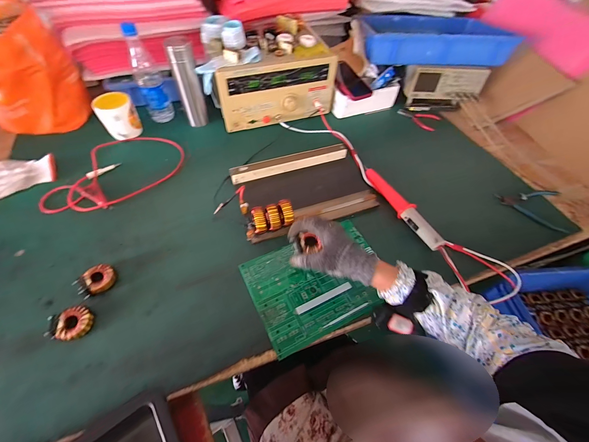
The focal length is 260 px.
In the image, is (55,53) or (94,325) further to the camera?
(55,53)

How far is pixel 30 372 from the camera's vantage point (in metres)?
0.373

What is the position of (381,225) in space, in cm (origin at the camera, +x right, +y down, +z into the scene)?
(19.2, 0.9, 57.0)

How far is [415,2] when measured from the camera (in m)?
0.882

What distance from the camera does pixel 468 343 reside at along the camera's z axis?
1.166 feet

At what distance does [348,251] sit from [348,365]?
0.271 metres

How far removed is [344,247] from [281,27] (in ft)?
2.187

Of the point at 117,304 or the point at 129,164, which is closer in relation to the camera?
the point at 117,304

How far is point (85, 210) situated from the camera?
54.0 cm

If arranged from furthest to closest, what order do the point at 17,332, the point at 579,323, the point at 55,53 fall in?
1. the point at 579,323
2. the point at 55,53
3. the point at 17,332

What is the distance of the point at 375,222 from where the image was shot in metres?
0.575

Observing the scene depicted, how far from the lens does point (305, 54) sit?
0.679 m

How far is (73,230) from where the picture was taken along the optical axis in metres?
0.512

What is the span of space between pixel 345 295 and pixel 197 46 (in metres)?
0.732

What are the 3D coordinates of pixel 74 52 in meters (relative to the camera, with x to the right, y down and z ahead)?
(-0.576, -0.440, 0.678)

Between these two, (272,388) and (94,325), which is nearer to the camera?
(94,325)

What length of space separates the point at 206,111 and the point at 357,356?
71.5cm

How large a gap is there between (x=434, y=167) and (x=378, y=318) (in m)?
0.572

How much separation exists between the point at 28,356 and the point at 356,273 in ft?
1.637

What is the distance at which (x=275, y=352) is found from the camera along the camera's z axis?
411 mm

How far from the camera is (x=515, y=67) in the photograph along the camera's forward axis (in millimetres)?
711

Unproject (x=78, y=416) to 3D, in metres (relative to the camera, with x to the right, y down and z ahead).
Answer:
(-0.294, 0.266, 0.354)

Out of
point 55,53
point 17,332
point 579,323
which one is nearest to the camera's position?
point 17,332
